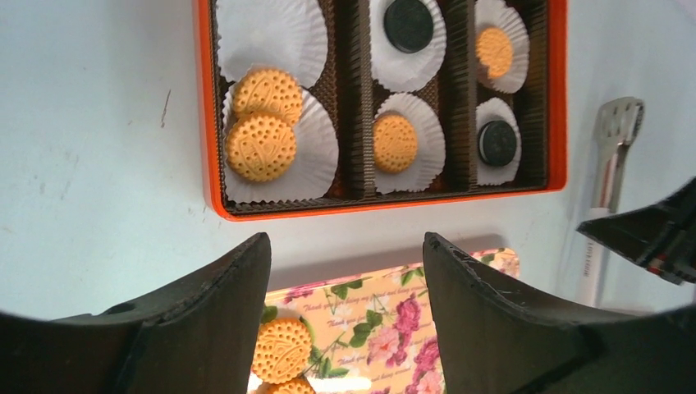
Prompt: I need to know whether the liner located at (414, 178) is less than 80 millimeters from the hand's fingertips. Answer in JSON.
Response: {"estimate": false}

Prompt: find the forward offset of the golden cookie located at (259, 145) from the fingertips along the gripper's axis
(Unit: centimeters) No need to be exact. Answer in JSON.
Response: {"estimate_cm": 10}

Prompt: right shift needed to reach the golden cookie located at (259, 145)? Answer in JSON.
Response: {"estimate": false}

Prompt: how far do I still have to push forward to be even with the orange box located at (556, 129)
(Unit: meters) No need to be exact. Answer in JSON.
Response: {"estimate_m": 0.19}

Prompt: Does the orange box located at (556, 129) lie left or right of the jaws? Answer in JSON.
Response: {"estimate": "right"}

